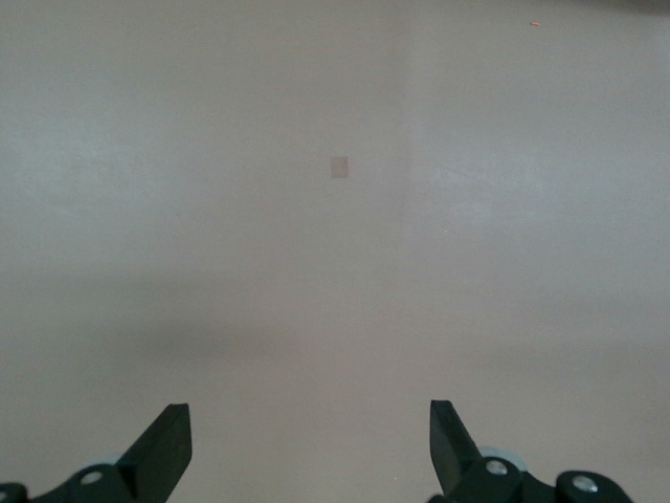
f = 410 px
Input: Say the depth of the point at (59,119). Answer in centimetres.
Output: That's 55.2 cm.
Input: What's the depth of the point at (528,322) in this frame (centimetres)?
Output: 60.3 cm, roughly.
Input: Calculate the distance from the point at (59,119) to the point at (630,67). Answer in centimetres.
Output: roughly 80.9 cm
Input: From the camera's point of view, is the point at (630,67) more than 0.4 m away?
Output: yes
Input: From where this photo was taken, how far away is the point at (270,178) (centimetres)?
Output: The point at (270,178) sits about 57.1 cm away.
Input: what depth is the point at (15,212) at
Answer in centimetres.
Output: Estimated at 56.0 cm.
